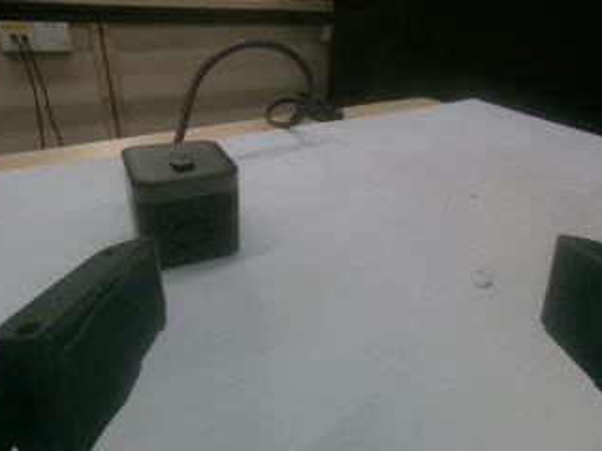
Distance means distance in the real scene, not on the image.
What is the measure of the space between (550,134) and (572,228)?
10.82 inches

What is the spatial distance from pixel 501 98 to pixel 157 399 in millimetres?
1109

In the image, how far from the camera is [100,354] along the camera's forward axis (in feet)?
0.21

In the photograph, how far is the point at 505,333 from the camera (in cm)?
21.6

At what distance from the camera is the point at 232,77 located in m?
1.61

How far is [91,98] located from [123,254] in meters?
1.47

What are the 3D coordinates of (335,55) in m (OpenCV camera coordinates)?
(0.135, -0.657, 1.569)

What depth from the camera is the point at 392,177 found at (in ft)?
1.25

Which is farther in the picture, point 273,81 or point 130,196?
point 273,81

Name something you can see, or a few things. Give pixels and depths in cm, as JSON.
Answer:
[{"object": "socket cube", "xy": [181, 202], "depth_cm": 22.8}]

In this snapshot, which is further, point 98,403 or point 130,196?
point 130,196

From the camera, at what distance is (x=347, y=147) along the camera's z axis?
441 millimetres

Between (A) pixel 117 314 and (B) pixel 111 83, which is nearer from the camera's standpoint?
(A) pixel 117 314

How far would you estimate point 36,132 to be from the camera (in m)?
1.28

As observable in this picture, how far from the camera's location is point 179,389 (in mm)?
175

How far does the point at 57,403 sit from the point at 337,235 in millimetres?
242

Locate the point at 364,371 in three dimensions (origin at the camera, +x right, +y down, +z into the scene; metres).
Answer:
(0.030, 0.068, 0.190)

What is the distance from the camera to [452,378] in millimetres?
189
